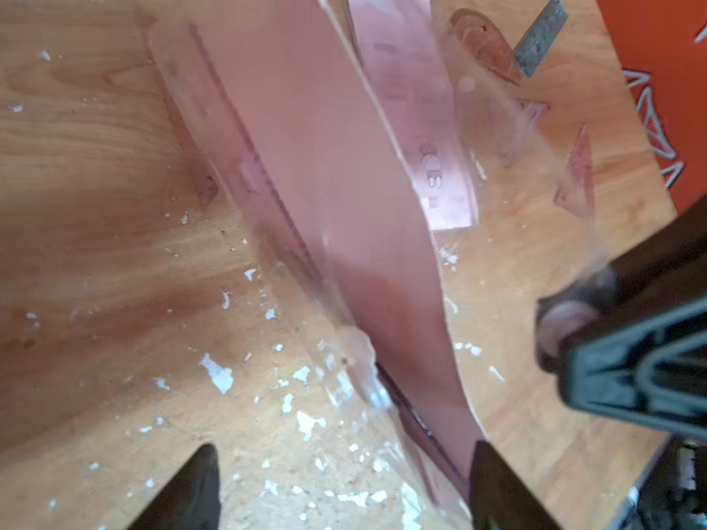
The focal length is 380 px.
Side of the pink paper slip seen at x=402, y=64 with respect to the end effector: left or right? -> Right.
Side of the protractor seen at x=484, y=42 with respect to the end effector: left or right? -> Right.
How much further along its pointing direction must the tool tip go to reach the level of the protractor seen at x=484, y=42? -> 348 mm.
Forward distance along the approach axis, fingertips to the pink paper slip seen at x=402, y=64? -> 256 mm.
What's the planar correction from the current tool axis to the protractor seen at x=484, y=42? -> Right 140 mm and up 86 mm.
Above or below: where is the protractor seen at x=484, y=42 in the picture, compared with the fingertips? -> Above.
